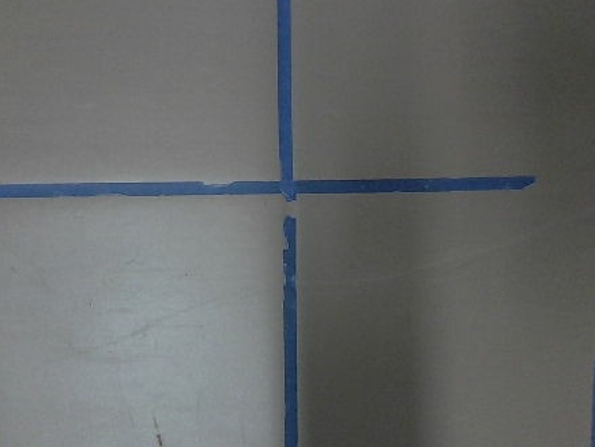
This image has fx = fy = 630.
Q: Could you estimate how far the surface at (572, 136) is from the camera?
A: 48.0 cm.
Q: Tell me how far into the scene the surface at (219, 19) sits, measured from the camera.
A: 46.2 cm.
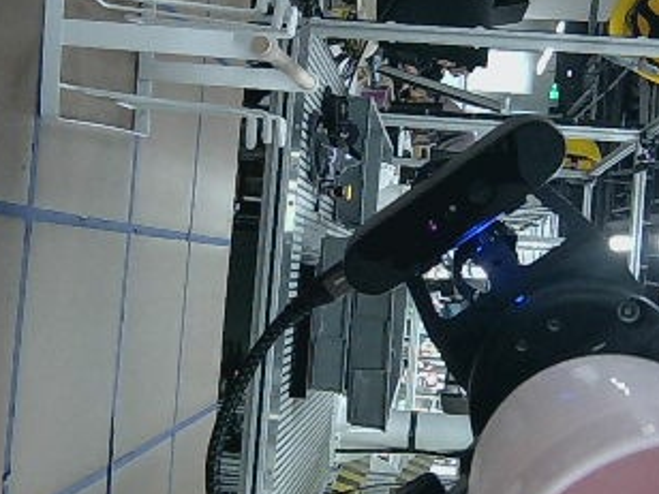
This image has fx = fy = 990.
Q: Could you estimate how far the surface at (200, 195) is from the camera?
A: 125.4 cm.
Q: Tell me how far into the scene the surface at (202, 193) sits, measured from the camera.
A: 126.6 cm.
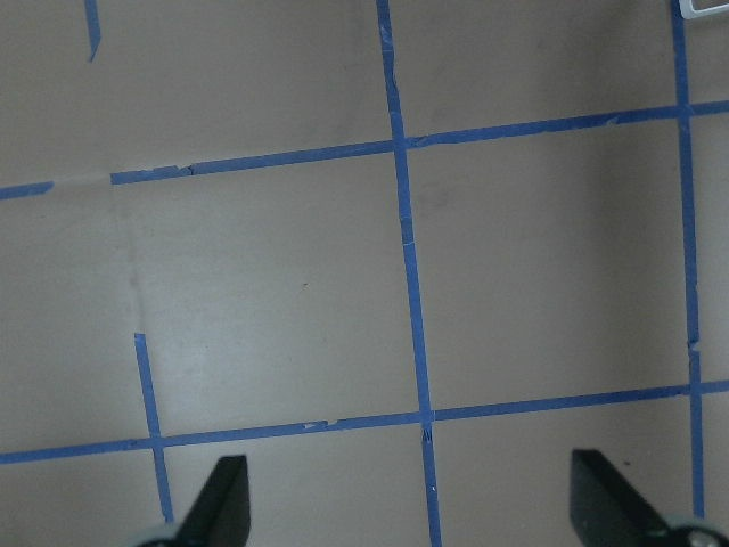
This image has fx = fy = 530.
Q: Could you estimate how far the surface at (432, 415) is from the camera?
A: 47.2 cm.
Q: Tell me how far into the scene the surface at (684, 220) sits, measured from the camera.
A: 44.7 cm.
